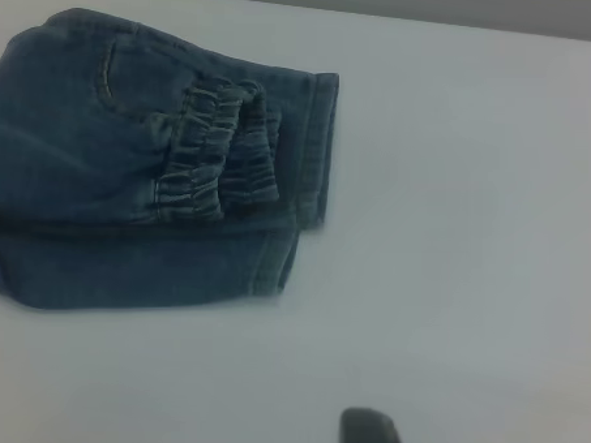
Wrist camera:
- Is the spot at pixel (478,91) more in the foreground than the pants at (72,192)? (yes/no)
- no
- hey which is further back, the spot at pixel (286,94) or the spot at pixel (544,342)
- That's the spot at pixel (286,94).
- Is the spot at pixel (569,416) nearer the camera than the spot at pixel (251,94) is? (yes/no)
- yes
